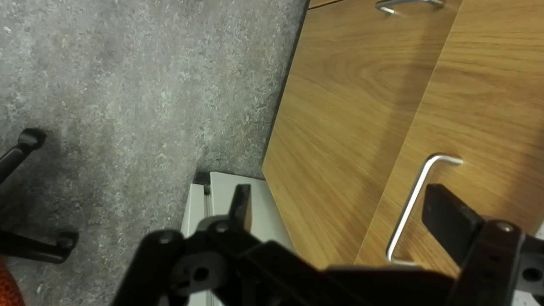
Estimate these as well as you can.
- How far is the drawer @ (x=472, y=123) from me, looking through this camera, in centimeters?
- Maybe 26.1 cm.
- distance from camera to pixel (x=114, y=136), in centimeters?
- About 97.8 cm from the camera.
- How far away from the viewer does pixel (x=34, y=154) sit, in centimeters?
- 95.8 cm from the camera.
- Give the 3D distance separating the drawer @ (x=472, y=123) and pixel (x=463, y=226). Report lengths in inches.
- Straight line: 6.7 in.
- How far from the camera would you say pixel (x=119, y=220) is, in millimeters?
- The camera is 1068 mm from pixel (x=119, y=220).
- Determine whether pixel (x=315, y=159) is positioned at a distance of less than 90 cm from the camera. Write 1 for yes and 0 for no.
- 1
